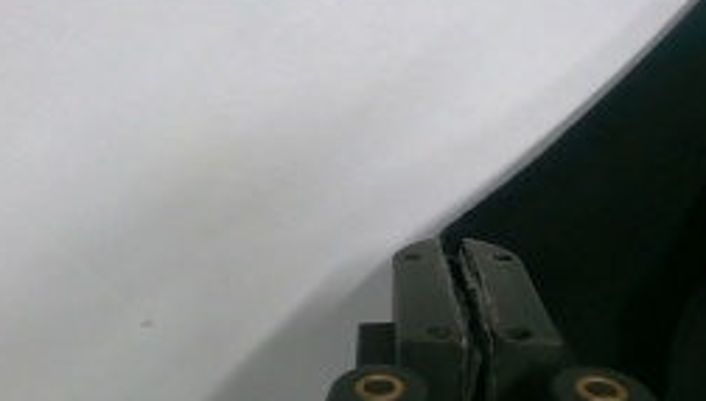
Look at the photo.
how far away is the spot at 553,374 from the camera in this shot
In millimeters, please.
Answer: 78
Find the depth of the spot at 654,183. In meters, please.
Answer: 0.147
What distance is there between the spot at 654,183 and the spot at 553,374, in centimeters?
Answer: 8.9
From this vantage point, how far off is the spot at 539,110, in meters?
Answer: 0.156
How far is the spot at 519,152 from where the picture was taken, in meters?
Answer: 0.146
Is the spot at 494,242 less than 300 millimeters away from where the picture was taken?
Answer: Yes.
